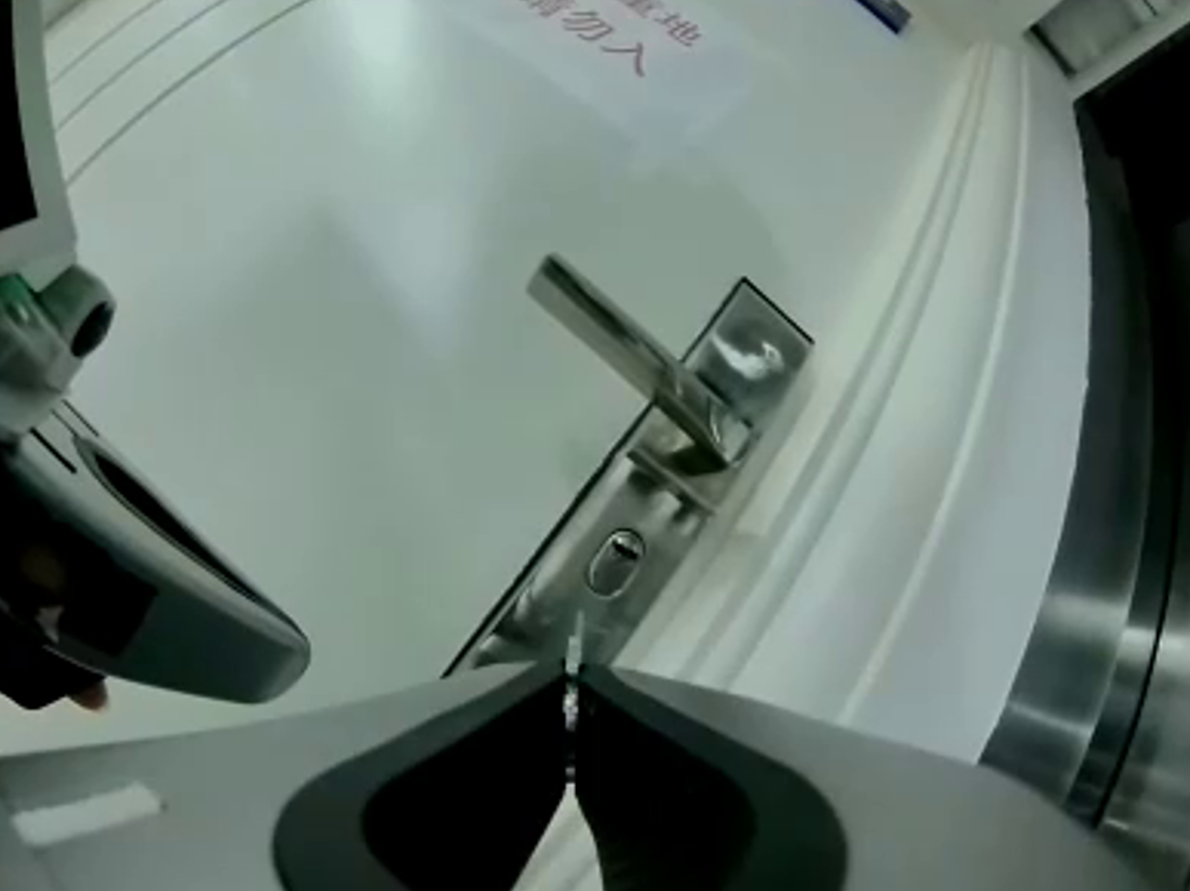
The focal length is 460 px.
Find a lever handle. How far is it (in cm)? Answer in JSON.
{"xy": [561, 287], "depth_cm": 20.0}
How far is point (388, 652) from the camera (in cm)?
22.1
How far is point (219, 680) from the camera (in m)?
0.10
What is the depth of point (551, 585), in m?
0.24
